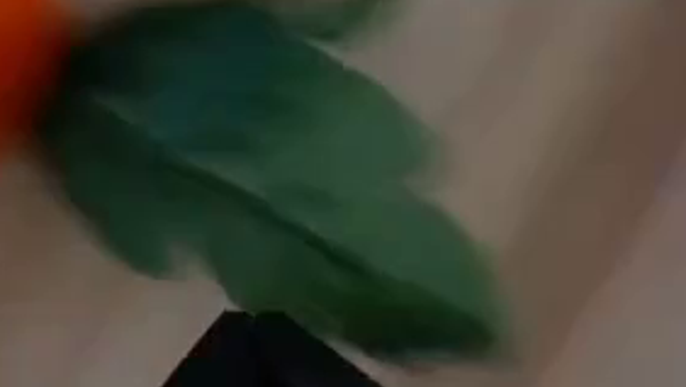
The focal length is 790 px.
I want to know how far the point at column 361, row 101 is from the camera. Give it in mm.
Its depth is about 139mm.

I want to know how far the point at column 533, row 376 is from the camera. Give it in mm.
Its depth is about 172mm.

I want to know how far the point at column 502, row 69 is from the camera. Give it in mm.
Its depth is about 156mm.

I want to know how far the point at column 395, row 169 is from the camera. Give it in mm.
Its depth is about 142mm.

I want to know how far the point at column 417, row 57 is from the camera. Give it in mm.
Its depth is about 148mm.

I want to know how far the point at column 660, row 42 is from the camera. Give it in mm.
Its depth is about 170mm.

